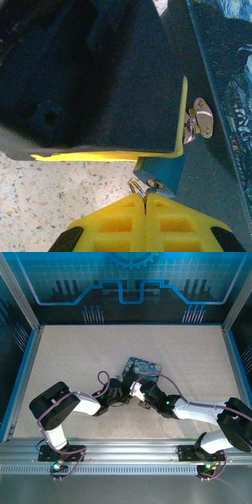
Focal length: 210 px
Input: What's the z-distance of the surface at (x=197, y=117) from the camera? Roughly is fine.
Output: The camera is separated from the surface at (x=197, y=117) by 11 cm.
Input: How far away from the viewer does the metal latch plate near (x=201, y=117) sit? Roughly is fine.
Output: From the lens, the metal latch plate near (x=201, y=117) is about 11 cm away.
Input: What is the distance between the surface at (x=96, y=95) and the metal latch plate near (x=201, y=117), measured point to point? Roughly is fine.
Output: From the surface at (x=96, y=95) to the metal latch plate near (x=201, y=117) it is 8 cm.
